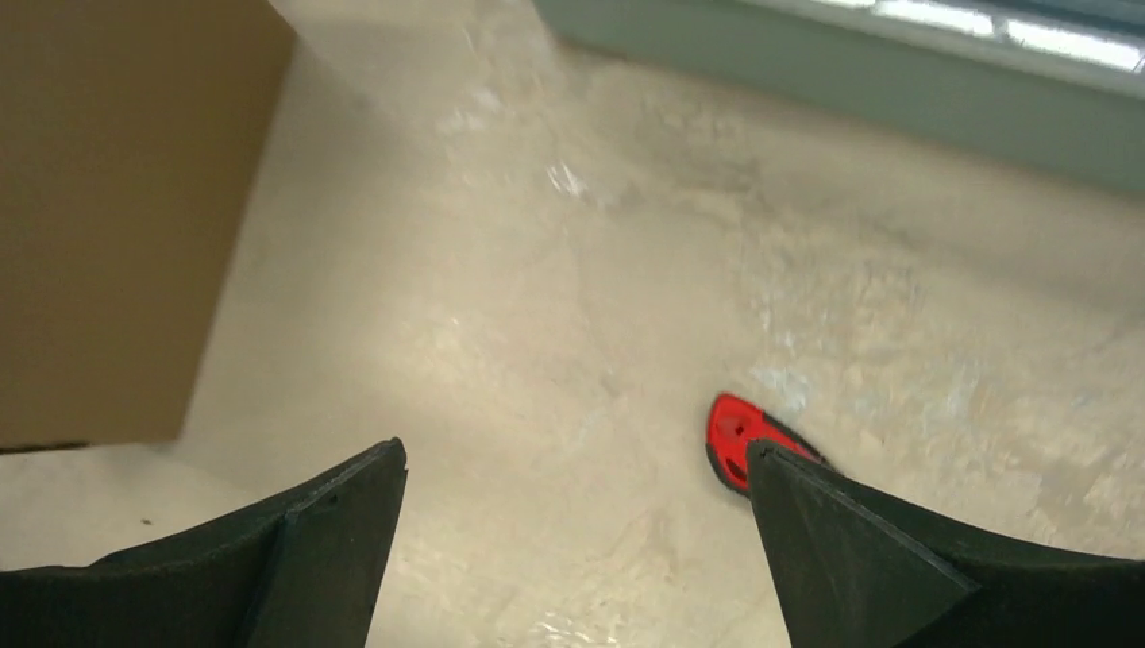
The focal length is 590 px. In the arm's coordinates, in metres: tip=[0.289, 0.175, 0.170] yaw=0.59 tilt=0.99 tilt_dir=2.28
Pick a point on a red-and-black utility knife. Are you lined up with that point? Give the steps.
Red-and-black utility knife: at (741, 424)
Going straight down, the gripper lands at: (630, 432)
Error right in the picture ≈ 0.054 m
Error up in the picture ≈ 0.003 m
Picture right, in the arm's axes = (cos(yaw), sin(yaw)) = (cos(0.59), sin(0.59)) = (0.831, 0.556)
Picture up, in the arm's axes = (-sin(yaw), cos(yaw)) = (-0.556, 0.831)
Move = error right × picture right + error up × picture up = 0.054 × (0.831, 0.556) + 0.003 × (-0.556, 0.831) = (0.043, 0.033) m
New position = tip + move = (0.289, 0.175) + (0.043, 0.033) = (0.332, 0.208) m
Distance to move = √(0.043² + 0.033²) = 0.054 m
Lined up (within 0.02 m)? 0.054 ≥ 0.02, so no
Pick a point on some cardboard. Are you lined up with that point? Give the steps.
Cardboard: at (141, 80)
Going straight down, the gripper lands at: (630, 432)
Error right in the picture ≈ -0.220 m
Error up in the picture ≈ 0.163 m
Picture right, in the arm's axes = (cos(yaw), sin(yaw)) = (cos(0.59), sin(0.59)) = (0.831, 0.556)
Picture up, in the arm's axes = (-sin(yaw), cos(yaw)) = (-0.556, 0.831)
Move = error right × picture right + error up × picture up = -0.220 × (0.831, 0.556) + 0.163 × (-0.556, 0.831) = (-0.273, 0.013) m
New position = tip + move = (0.289, 0.175) + (-0.273, 0.013) = (0.016, 0.188) m
Distance to move = √((-0.273)² + 0.013²) = 0.273 m
Lined up (within 0.02 m)? 0.273 ≥ 0.02, so no
